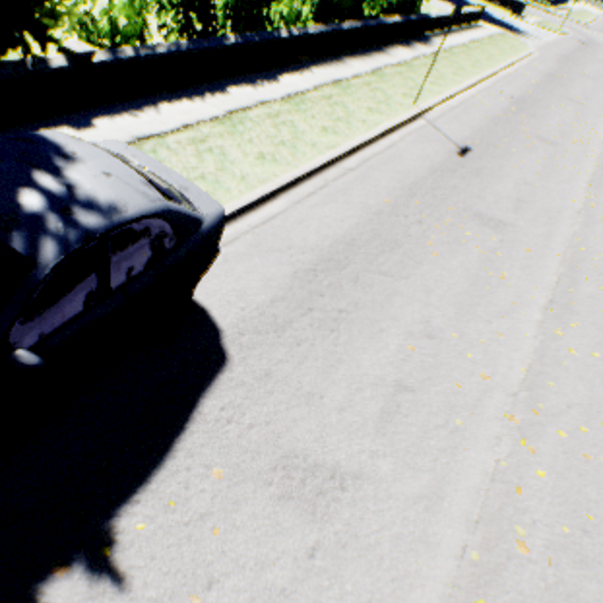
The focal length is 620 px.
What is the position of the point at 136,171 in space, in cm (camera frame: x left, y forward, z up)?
(152, 557, 117)

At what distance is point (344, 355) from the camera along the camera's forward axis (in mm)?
7136

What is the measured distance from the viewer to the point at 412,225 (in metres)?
10.7

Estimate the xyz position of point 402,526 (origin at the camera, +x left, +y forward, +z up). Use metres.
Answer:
(-0.85, 5.43, -1.96)

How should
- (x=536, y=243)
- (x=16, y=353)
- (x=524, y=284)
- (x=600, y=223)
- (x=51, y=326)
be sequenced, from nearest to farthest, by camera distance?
(x=16, y=353), (x=51, y=326), (x=524, y=284), (x=536, y=243), (x=600, y=223)

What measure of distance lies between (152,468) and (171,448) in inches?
11.0

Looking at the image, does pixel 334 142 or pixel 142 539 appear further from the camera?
pixel 334 142

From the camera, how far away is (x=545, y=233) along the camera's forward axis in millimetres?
12545

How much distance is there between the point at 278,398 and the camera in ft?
20.3

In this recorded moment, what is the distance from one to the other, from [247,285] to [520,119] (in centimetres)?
1523

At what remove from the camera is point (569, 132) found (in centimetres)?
2050

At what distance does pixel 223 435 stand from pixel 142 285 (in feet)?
5.03

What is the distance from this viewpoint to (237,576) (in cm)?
447

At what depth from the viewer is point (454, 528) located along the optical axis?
18.5 ft

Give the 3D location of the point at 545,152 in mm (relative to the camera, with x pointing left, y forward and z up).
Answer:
(-6412, 17620, 3944)

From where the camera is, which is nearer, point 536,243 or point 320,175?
point 320,175

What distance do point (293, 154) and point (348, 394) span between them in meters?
5.94

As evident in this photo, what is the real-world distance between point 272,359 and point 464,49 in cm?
2359

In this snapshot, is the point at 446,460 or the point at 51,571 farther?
the point at 446,460

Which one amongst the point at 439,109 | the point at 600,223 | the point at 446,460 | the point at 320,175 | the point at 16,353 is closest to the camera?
the point at 16,353

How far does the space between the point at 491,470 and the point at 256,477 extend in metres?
2.58

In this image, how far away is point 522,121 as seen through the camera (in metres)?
19.8

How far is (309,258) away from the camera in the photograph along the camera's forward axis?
8.66 metres
